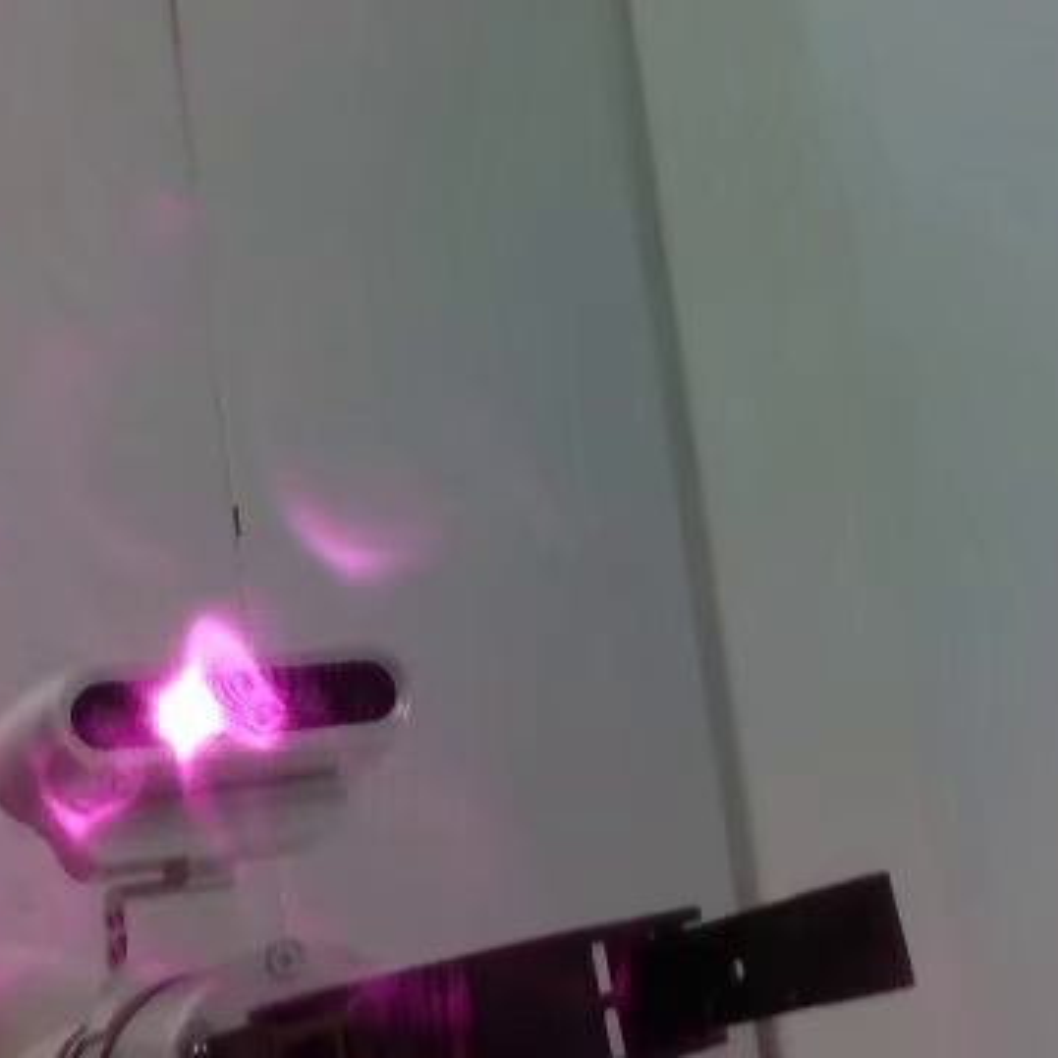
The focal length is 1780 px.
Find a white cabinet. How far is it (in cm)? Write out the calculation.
Position in the image: (372, 381)
Edge pixels: (224, 387), (665, 332)
Size in the image = √((665 - 224)² + (387 - 332)²) = 444 px
Real size ≈ 34.1 cm
Depth = focal length · real size / size in the image = 1780 · 34.1 / 444 = 136.7 cm
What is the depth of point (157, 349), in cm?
134.7
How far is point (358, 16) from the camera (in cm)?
142.1
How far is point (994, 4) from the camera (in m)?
0.892
